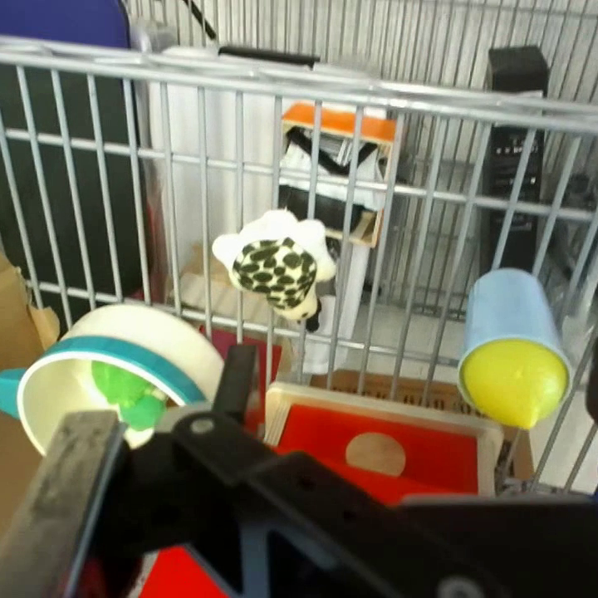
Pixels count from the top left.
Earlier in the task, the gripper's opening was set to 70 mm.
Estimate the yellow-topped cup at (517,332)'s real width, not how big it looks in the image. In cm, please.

4.3

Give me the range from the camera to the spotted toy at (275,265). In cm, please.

30.1

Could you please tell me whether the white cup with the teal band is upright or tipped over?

Tipped over

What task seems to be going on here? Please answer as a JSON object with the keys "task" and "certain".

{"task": "picking up or sorting small items in or beside a wire enclosure", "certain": false}

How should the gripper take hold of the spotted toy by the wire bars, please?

Grip its body gently and lift it clear of the wire bars so that it doesn't snag.

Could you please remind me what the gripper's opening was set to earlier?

70 mm

